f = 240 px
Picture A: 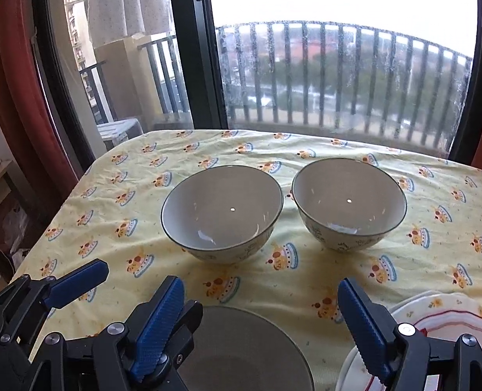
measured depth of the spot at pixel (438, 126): 455 mm
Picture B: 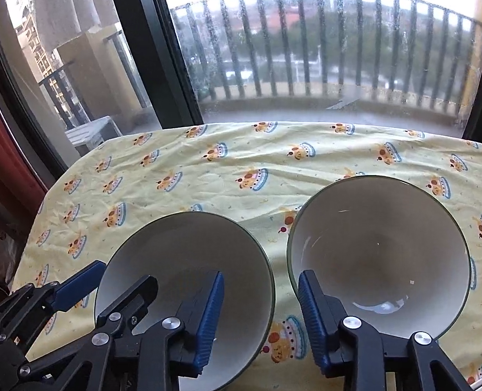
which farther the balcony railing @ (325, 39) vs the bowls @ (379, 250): The balcony railing
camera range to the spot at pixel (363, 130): 297 mm
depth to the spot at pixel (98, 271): 152 mm
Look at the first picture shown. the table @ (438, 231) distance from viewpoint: 241 mm
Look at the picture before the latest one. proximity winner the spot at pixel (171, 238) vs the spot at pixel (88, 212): The spot at pixel (171, 238)
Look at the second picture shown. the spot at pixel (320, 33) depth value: 364 mm
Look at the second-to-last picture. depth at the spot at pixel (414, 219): 262 mm
